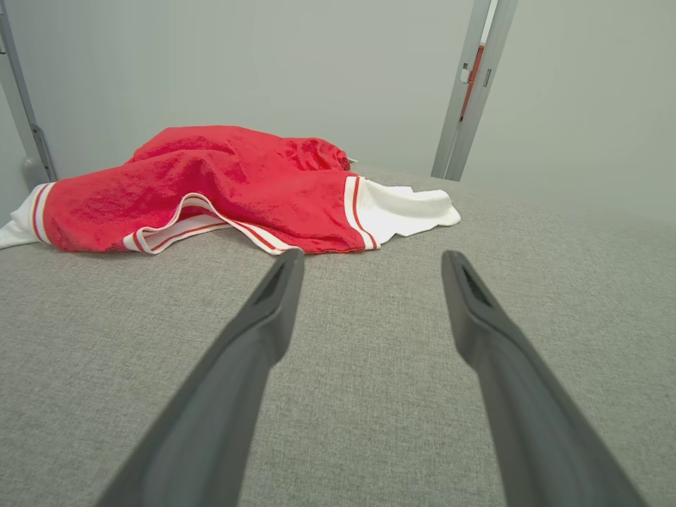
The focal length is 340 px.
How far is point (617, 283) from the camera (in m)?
0.317
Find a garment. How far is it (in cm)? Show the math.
Position in the image: (212, 178)
Opposite edges: (35, 188), (444, 192)
Size in pixels = sqrt((444 - 35)^2 + (192 - 188)^2) = 409 px
Real size: about 37.2 cm
Distance = focal length * real size / size in pixels = 340 * 37.2 / 409 = 30.9 cm
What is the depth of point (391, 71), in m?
0.731
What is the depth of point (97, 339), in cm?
21.0
